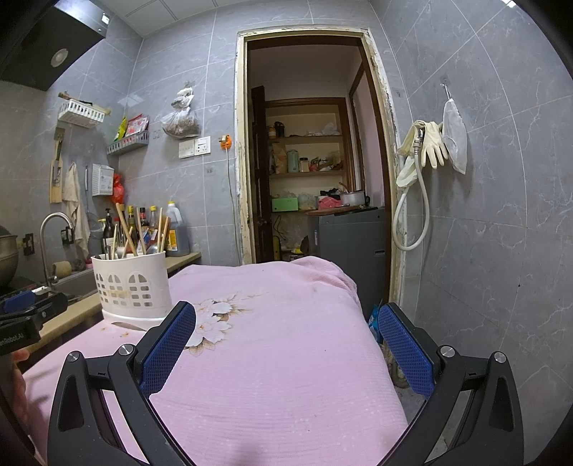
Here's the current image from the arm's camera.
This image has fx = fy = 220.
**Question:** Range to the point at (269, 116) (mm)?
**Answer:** Roughly 2145 mm from the viewpoint.

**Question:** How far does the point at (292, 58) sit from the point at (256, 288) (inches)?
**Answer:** Close to 81.8 in.

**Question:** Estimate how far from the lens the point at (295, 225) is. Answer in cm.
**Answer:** Around 229.7 cm.

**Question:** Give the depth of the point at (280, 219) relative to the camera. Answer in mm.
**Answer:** I'd estimate 2304 mm.

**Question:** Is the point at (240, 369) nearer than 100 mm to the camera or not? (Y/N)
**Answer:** N

